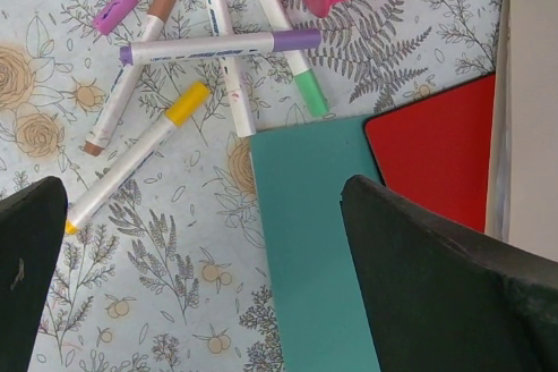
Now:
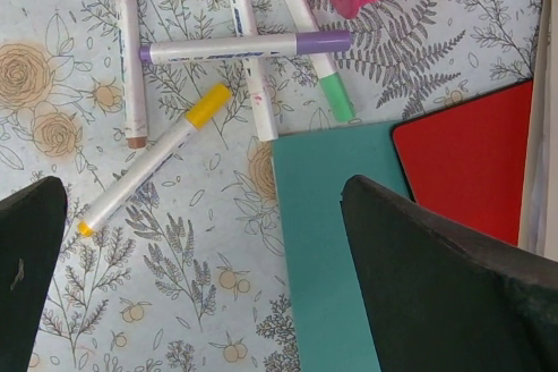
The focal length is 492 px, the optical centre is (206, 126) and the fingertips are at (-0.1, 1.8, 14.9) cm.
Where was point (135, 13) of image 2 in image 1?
[114, 14]
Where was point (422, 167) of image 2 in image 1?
[394, 158]
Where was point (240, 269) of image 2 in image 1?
[222, 262]
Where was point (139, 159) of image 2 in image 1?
[121, 157]
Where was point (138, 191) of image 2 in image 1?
[121, 188]
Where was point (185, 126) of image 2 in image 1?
[165, 124]
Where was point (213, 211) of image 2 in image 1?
[194, 206]
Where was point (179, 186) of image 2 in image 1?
[160, 183]
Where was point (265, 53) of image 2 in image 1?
[243, 51]
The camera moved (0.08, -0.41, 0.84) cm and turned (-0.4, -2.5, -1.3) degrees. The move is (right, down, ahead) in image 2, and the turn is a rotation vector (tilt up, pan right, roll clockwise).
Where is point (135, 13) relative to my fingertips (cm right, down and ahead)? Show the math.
Match in image 1: (114, 14)
Lens distortion: small
Without the rotation = (114, 14) rotated by (0.4, 2.5, 1.3) degrees = (139, 9)
Shift in x = 139 - 135 = 4 px, too small to triangulate
Depth by eye ≈ 29.0 cm
Right of the camera = (x - centre x) * depth / focal length = (135 - 206) * 29.0 / 492 = -4.2 cm
Down from the camera = (y - centre y) * depth / focal length = (13 - 126) * 29.0 / 492 = -6.7 cm
From the fingertips = (right, down, depth) - fingertips = (-4.2, -6.7, 29.0) - (-0.1, 1.8, 14.9) = (-4.1, -8.5, 14.1) cm
Between the fingers? no
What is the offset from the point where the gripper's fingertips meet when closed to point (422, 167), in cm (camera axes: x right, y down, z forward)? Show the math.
Match in image 1: (394, 158)
Lens distortion: small
Without the rotation = (394, 158) rotated by (0.4, 2.5, 1.3) degrees = (418, 160)
Shift in y = 160 - 167 = -7 px, too small to triangulate
Depth by eye ≈ 30.6 cm
Right of the camera ≈ 13.6 cm
Down from the camera ≈ 2.5 cm
From the fingertips = (right, down, depth) - fingertips = (13.6, 2.5, 30.6) - (-0.1, 1.8, 14.9) = (13.7, 0.7, 15.7) cm
Between the fingers? no
